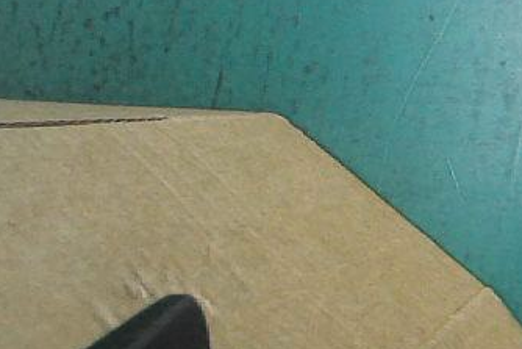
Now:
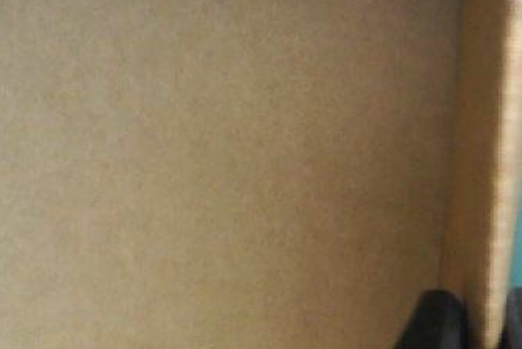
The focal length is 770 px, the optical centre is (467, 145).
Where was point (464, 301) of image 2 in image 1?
on the gripper
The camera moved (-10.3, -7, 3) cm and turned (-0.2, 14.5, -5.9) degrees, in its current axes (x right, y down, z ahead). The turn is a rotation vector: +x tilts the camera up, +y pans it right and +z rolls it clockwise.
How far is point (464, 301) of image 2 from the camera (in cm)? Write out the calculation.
In image 1: it moves with the camera, so can't triangulate
Estimated depth ≈ 11.7 cm
